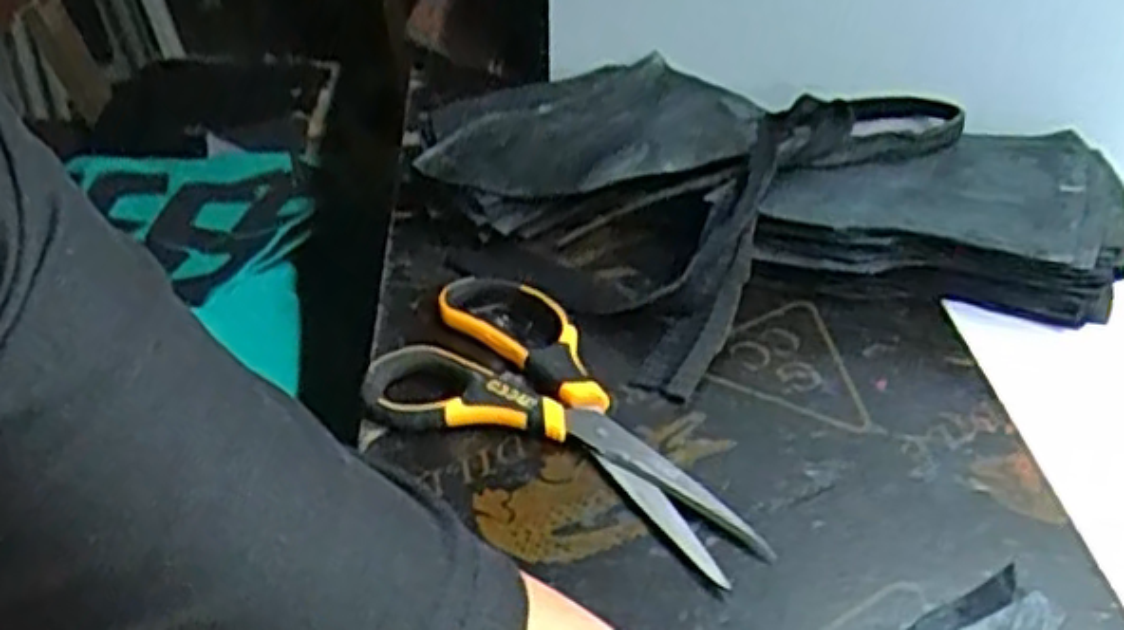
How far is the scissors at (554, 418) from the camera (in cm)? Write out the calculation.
Edges: (371, 363), (774, 558)
Actual size parallel to the image plane ≈ 19.1 cm
Apparent size = √((774 - 371)² + (558 - 363)²) = 448 px
Focal length ≈ 1080 px
Depth = focal length × actual size / apparent size = 1080 × 19.1 / 448 = 46.0 cm
